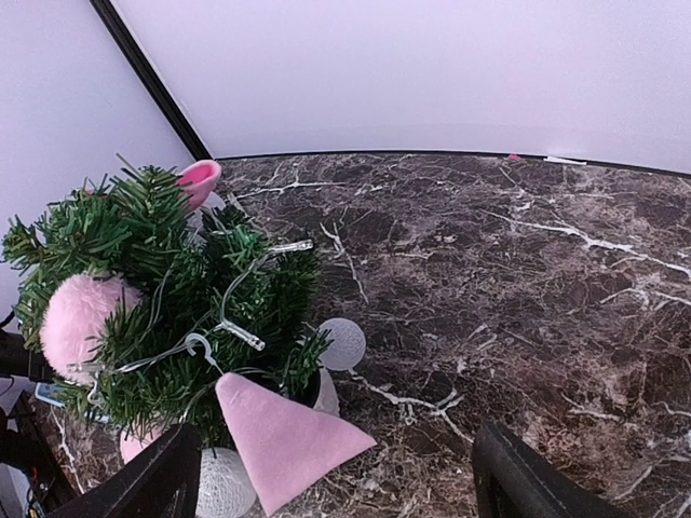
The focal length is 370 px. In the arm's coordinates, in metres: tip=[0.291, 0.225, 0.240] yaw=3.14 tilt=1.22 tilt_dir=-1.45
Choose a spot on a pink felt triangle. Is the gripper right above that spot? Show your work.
Pink felt triangle: at (282, 437)
Spot straight below the gripper: (431, 504)
Error right in the picture: about -0.058 m
Error up in the picture: about 0.028 m
Picture right, in the arm's axes = (cos(yaw), sin(yaw)) = (cos(3.14), sin(3.14)) = (-1.000, 0.002)
Picture up, in the arm's axes = (-sin(yaw), cos(yaw)) = (-0.002, -1.000)
Move = error right * picture right + error up * picture up = -0.058 * (-1.000, 0.002) + 0.028 * (-0.002, -1.000) = (0.058, -0.028) m
New position = tip + move = (0.291, 0.225) + (0.058, -0.028) = (0.349, 0.197) m
Length of the move = sqrt(0.058^2 + (-0.028)^2) = 0.064 m
Lined up (within 0.02 m)? 0.064 >= 0.02, so no
